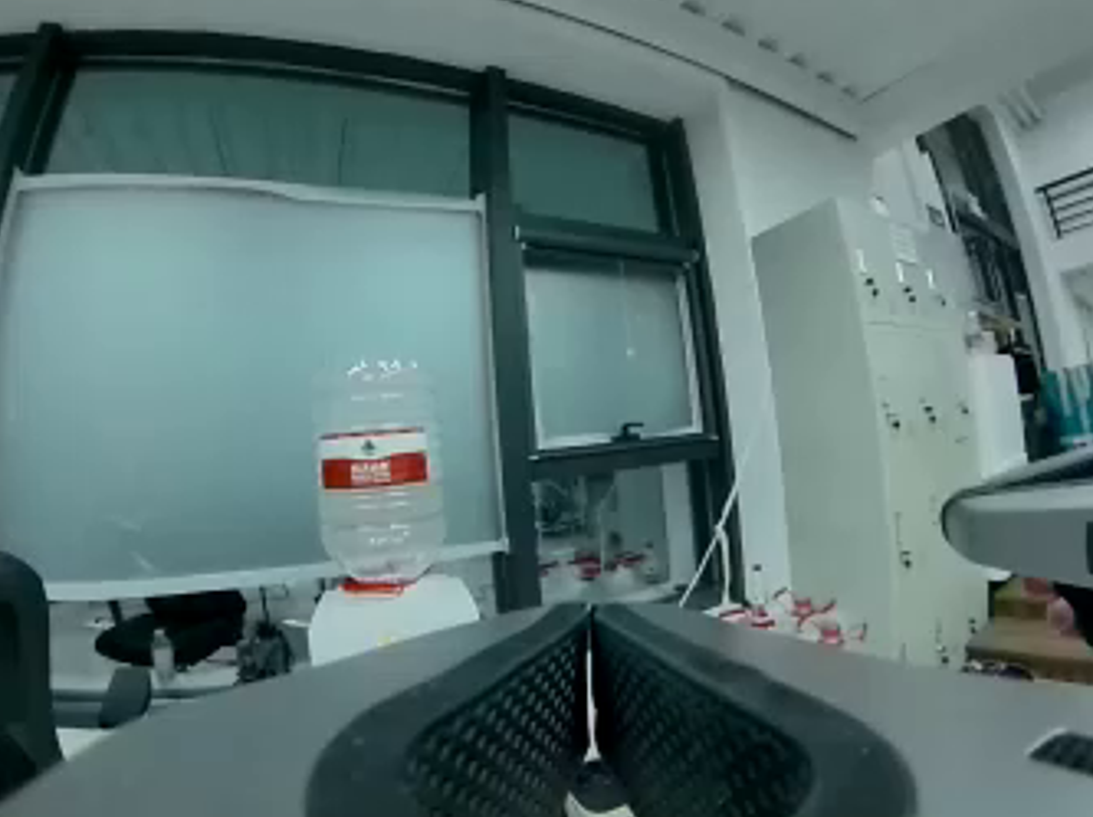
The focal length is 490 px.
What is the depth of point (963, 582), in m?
1.453
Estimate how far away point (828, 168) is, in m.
2.227
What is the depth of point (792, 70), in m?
2.089
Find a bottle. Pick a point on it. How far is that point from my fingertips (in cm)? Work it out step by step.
Where the fingertips would meet: pixel (611, 595), depth ≈ 11.0 cm
Bottle: pixel (372, 497), depth ≈ 78.5 cm
Ahead = object depth - fingertip depth = 78.5 - 11.0 = 67.5 cm
Right of the fingertips ≈ -35.4 cm
Down from the fingertips ≈ 16.5 cm
Distance = √(ahead² + right² + down²) = √(67.5² + (-35.4)² + 16.5²) = 78.0 cm
